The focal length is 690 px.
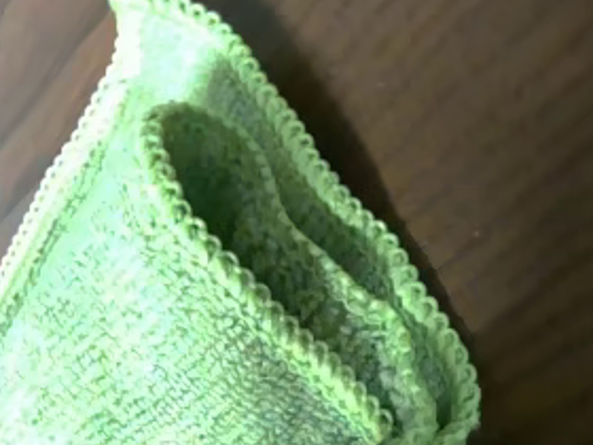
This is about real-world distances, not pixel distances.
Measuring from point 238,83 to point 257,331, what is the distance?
1.47 inches

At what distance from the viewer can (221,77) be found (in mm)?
108

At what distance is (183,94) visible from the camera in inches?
4.46

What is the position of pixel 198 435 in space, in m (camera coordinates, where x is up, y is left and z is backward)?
(-0.033, 0.015, -0.109)

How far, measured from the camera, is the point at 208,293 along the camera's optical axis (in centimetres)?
9.9

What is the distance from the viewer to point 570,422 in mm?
80

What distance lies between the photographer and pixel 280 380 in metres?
0.097

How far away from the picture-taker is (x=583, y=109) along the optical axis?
0.078m

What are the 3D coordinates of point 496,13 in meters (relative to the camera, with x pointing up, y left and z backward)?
(0.026, -0.025, -0.085)

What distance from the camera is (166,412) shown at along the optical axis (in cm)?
11.0

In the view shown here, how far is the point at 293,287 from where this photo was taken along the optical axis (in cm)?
9.9

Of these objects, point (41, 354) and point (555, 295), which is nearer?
point (555, 295)

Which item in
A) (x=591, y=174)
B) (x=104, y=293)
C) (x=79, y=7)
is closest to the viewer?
(x=591, y=174)

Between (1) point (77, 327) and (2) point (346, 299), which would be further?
(1) point (77, 327)

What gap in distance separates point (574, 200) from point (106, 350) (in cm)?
7.5

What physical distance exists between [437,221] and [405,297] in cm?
1.1

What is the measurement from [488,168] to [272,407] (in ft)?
0.150

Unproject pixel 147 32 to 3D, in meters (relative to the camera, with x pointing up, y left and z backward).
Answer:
(0.030, 0.023, -0.118)

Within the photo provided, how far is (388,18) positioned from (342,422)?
0.057 meters

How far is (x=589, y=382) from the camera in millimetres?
78

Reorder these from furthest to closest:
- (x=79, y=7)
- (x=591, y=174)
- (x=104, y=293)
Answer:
(x=79, y=7) > (x=104, y=293) > (x=591, y=174)

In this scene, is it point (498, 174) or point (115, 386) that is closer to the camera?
point (498, 174)

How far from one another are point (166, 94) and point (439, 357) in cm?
6.1
